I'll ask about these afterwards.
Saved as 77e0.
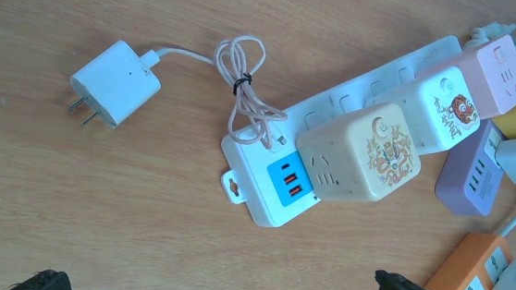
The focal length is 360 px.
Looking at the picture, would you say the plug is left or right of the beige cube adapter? Left.
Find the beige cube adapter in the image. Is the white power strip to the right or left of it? Left.
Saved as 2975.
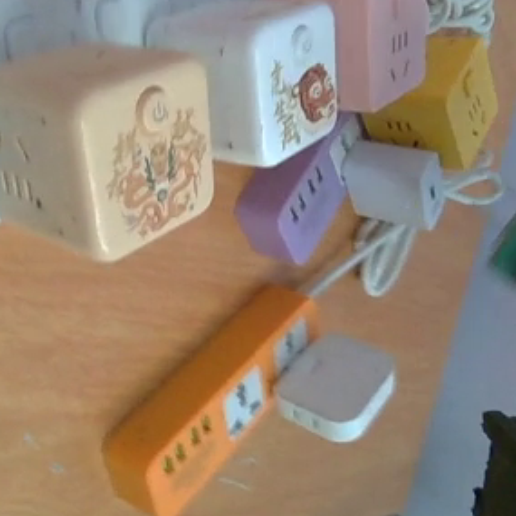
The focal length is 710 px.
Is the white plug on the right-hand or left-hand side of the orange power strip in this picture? Right.
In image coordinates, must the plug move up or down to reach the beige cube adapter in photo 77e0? Down.
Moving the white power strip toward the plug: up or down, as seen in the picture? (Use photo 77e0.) Up.
